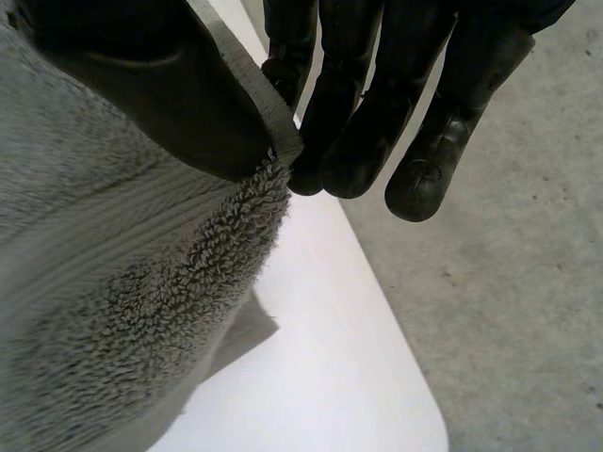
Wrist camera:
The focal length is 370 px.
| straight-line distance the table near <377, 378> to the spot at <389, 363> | 4.8 cm |
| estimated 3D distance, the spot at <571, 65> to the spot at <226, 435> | 57.5 cm |
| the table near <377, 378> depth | 49.5 cm |
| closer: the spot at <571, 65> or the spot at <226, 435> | The spot at <226, 435> |
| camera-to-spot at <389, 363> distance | 53.6 cm |
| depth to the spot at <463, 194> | 54.7 cm |
